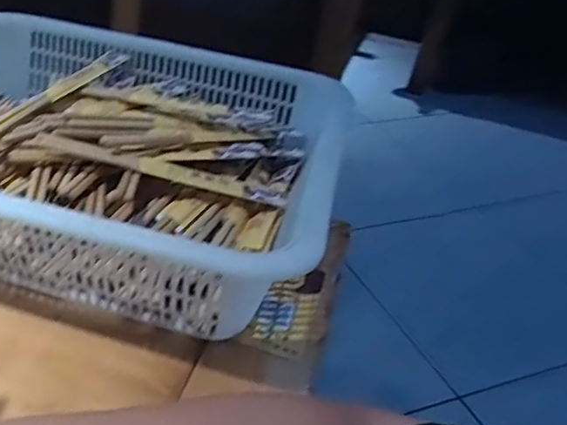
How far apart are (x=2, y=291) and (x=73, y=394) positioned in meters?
0.134

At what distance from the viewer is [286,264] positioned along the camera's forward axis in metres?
0.397

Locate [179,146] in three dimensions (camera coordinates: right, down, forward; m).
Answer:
(-0.101, -0.064, 0.563)

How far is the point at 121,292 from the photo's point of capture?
0.448 meters

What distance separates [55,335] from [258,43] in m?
0.777

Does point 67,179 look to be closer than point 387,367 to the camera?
Yes

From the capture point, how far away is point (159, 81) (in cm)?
68.6

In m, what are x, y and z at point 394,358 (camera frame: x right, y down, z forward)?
(0.310, 0.426, 1.839)

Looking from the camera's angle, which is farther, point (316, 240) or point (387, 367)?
point (387, 367)

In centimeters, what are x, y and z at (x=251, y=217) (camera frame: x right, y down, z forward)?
(-3.3, 0.4, 58.1)

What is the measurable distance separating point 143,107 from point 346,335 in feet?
4.561

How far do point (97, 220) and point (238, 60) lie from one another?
1.132 feet

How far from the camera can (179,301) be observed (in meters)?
0.438

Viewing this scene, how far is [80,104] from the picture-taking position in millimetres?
583

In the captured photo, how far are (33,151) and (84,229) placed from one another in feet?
0.517

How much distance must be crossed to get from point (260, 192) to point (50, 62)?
13.22 inches

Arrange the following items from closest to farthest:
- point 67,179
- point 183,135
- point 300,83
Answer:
point 67,179 → point 183,135 → point 300,83

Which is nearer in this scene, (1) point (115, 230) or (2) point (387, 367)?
(1) point (115, 230)

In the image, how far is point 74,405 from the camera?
0.405m

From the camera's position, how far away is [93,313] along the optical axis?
0.475m

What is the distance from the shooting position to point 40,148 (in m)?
0.493

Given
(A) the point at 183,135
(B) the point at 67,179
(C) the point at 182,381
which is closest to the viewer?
(C) the point at 182,381

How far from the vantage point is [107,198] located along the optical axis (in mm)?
513
